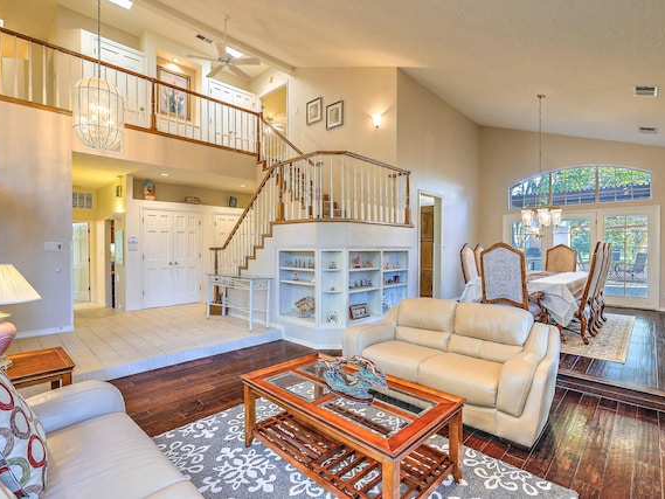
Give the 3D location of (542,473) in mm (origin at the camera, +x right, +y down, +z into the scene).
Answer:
(1249, 1335, 2100)

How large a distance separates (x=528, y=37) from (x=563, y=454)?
3790mm

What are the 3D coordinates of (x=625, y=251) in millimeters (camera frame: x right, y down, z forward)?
(5709, 44, 6915)

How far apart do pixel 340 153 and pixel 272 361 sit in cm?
286

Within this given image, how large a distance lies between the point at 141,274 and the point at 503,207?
798 cm

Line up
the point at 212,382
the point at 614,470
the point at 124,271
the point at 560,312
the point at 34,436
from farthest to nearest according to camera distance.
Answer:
1. the point at 124,271
2. the point at 560,312
3. the point at 212,382
4. the point at 614,470
5. the point at 34,436

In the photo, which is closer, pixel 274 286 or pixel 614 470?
pixel 614 470

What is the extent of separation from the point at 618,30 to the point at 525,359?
2974mm

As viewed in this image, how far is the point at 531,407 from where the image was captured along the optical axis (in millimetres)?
2292

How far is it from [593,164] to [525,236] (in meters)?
1.88

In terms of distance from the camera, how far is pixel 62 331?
484 centimetres

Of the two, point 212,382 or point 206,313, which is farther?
point 206,313

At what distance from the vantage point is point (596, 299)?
5.09 metres

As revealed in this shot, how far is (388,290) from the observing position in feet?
19.1

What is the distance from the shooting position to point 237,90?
28.2ft

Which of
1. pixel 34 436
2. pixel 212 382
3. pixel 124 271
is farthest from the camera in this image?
pixel 124 271

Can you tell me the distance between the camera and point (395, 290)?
5909 millimetres

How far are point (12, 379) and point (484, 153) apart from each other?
8999 mm

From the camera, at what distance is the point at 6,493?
33.4 inches

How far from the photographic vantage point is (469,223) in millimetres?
8074

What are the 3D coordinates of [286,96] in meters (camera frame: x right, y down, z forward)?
(-1.03, -3.45, 7.80)

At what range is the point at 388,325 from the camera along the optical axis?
3483 millimetres
